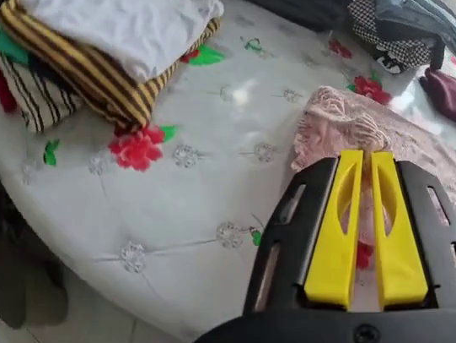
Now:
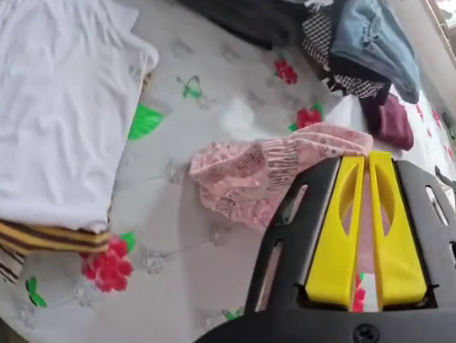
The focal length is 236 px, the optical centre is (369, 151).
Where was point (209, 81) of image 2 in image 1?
[268, 43]
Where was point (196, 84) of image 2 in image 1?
[257, 42]
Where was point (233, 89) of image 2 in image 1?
[290, 51]
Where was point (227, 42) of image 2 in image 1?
[283, 23]
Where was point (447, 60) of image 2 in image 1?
out of view
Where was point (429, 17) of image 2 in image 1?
out of view
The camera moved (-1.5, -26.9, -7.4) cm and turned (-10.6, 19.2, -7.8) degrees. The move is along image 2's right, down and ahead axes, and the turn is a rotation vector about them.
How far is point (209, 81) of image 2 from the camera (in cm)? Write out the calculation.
Same point in image 1: (268, 43)
Lens distortion: too large to triangulate
Depth ≈ 46.8 cm
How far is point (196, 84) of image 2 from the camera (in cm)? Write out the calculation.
Same point in image 1: (257, 42)
Lens distortion: too large to triangulate
Depth ≈ 43.7 cm
